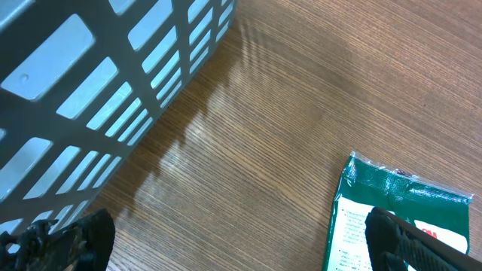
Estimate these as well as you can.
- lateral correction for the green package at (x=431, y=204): right
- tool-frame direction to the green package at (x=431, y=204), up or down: down
